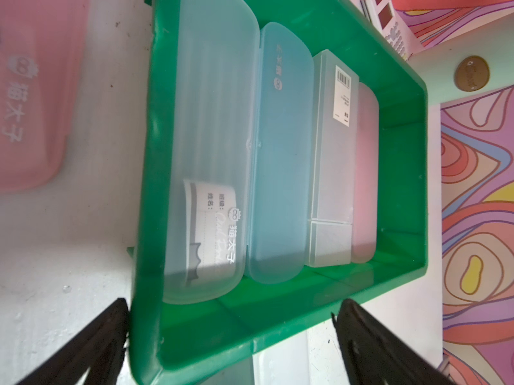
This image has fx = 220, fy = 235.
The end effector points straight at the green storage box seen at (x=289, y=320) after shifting 4 cm to the right and 5 cm down.
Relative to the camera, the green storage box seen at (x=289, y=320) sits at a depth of 14 cm.
